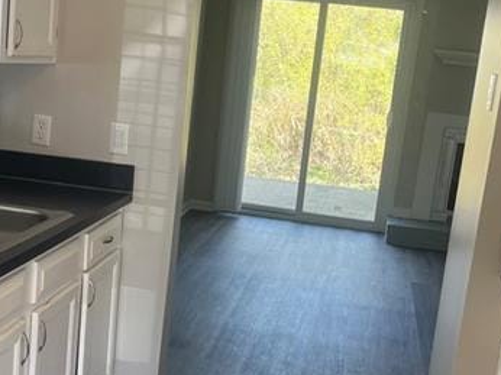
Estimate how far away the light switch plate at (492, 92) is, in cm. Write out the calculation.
Opposite edges: (494, 73), (489, 111)
True size: about 12.7 cm
Size in the image = sqrt((494 - 489)^2 + (111 - 73)^2) = 38 px
Focal length: about 730 px
Distance from the camera = focal length * true size / size in the image = 730 * 12.7 / 38 = 244.0 cm
